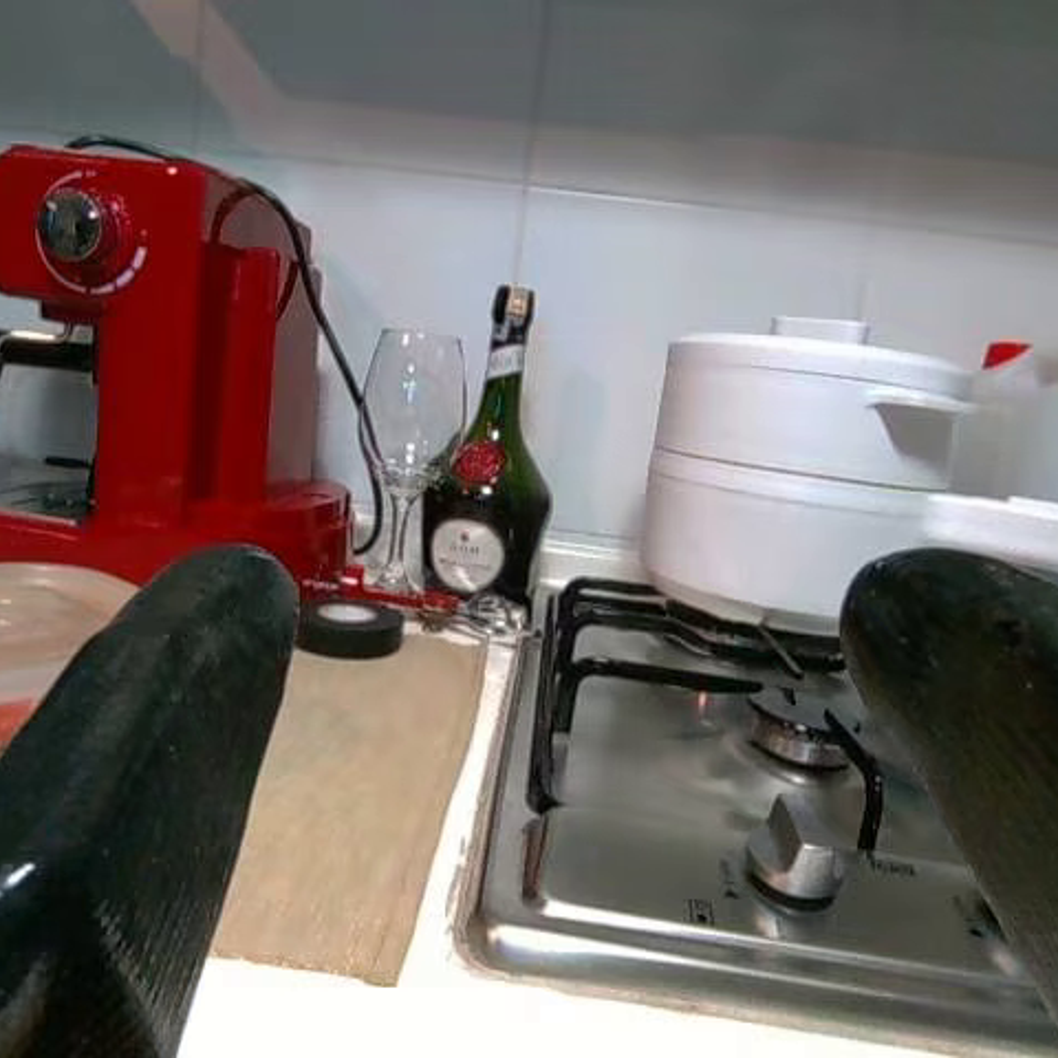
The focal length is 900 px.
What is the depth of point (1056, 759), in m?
0.070
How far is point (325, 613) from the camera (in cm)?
55.0
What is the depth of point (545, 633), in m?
0.582
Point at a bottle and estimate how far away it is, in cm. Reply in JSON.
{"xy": [488, 508], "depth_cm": 66.0}
